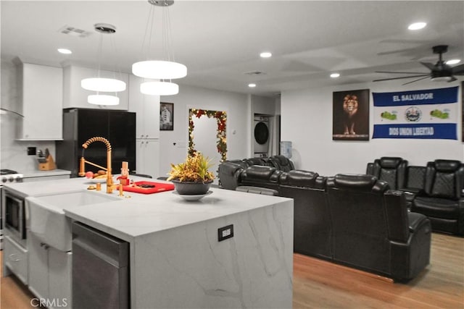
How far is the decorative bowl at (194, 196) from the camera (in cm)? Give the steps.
Opposite edges: (172, 193), (212, 192)
Actual size ≈ 27.1 cm
Size in the image = √((212 − 172)² + (193 − 192)²) = 40 px
Focal length ≈ 330 px
Depth = focal length × actual size / size in the image = 330 × 27.1 / 40 = 223.6 cm
